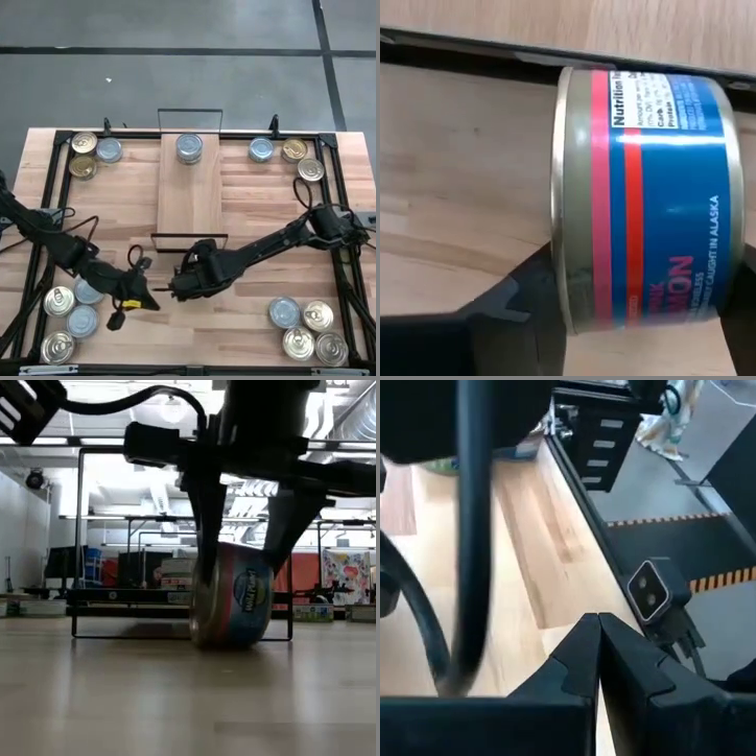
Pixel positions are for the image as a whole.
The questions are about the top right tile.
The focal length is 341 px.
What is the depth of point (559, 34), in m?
0.112
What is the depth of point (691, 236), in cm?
7.6
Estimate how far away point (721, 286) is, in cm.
8.2
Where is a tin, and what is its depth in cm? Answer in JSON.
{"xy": [644, 198], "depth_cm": 7.5}
